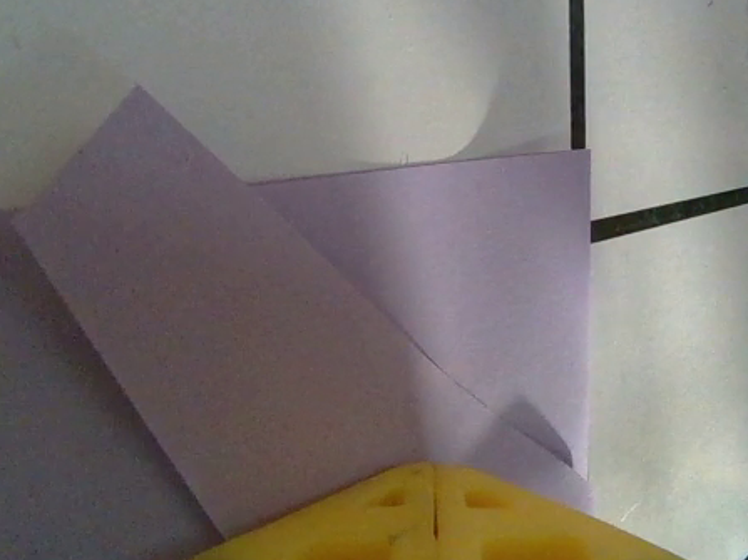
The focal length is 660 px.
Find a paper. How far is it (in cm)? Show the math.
Pixel: (280, 392)
Endpoints: (191, 488), (362, 295)
Size in the image = √((362 - 191)² + (488 - 295)²) = 258 px
Actual size ≈ 2.9 cm
Depth = focal length · actual size / size in the image = 660 · 2.9 / 258 = 7.4 cm
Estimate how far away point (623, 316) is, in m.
0.12
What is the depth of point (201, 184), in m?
0.07
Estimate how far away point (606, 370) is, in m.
0.12
